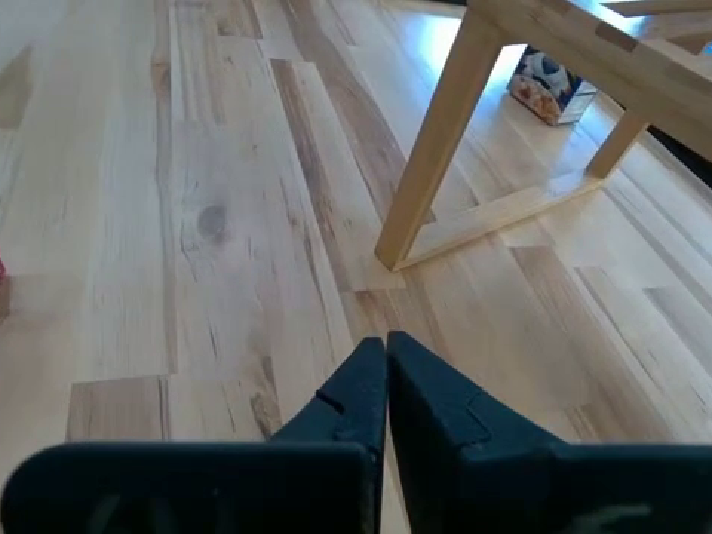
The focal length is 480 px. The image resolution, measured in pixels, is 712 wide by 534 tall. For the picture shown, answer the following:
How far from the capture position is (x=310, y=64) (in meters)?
0.460

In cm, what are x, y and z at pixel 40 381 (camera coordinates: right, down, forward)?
(-13.7, 5.0, 20.3)

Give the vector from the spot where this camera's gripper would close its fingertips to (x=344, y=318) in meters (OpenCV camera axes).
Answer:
(-0.014, 0.010, 0.158)

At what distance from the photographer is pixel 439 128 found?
231mm

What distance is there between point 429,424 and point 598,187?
1.391 ft

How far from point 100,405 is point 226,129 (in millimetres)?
224

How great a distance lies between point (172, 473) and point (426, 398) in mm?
45

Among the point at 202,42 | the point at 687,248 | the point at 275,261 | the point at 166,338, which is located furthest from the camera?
the point at 202,42

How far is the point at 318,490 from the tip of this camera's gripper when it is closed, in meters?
0.075

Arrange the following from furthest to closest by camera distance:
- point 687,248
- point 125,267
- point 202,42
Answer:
point 202,42, point 687,248, point 125,267

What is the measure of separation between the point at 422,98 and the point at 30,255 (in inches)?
14.07

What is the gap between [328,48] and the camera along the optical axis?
0.492m

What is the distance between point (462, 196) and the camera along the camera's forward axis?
14.66 inches

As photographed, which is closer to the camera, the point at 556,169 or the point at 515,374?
the point at 515,374

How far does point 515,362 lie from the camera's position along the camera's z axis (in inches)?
10.83

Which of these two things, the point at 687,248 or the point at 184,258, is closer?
the point at 184,258

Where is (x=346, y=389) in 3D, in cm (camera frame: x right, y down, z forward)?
(-0.2, 1.9, 7.5)

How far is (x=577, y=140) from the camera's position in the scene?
1.583 ft

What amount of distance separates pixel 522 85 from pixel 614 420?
365mm

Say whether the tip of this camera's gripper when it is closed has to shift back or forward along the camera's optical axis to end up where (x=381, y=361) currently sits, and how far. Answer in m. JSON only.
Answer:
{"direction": "back", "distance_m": 0.022}

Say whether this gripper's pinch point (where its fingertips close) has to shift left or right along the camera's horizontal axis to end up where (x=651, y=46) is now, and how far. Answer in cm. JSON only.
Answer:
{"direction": "right", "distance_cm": 8.4}

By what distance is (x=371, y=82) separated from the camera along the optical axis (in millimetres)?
464

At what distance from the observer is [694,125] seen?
0.147 metres

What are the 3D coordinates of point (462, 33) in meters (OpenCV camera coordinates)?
(0.045, -0.099, 0.204)

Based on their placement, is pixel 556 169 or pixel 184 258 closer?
pixel 184 258

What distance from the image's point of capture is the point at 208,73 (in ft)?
1.330
